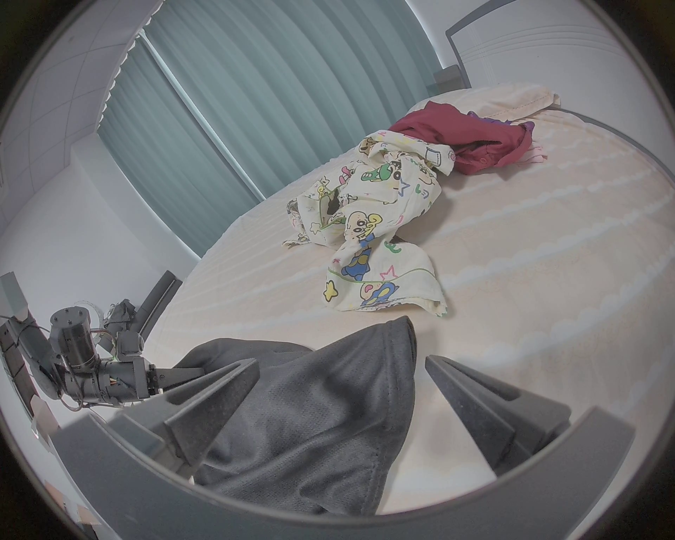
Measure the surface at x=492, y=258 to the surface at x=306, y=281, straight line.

Around 9.2 in.

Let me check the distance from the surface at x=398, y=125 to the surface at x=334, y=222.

Around 8.9 in.

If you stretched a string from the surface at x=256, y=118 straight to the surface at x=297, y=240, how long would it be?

Around 56.8 in.

